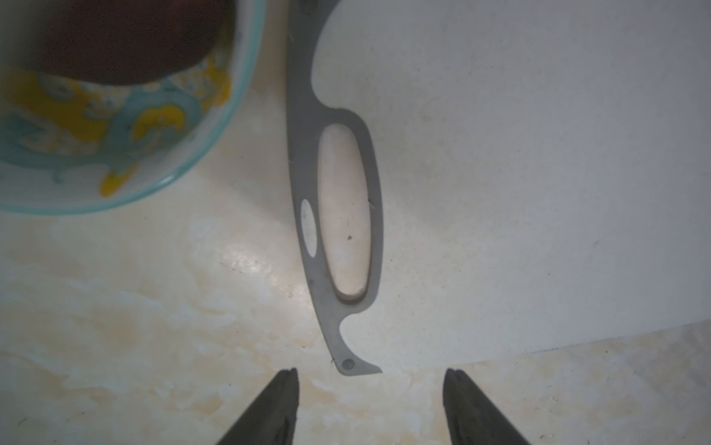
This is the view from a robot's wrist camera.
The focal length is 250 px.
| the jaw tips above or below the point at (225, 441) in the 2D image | above |
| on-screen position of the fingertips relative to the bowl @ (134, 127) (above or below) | below |
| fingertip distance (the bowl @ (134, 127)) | 12 cm |
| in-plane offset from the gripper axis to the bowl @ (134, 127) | left: 9 cm; up: 8 cm |
